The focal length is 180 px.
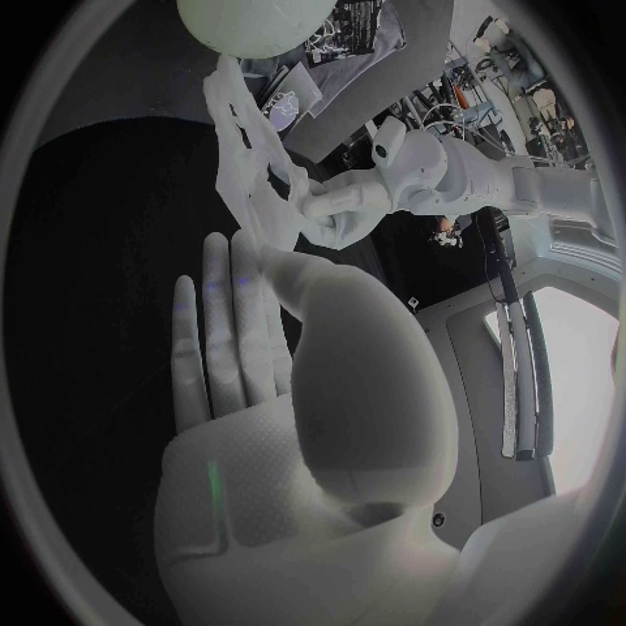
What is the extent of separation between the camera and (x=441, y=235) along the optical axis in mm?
1465

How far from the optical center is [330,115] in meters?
0.410
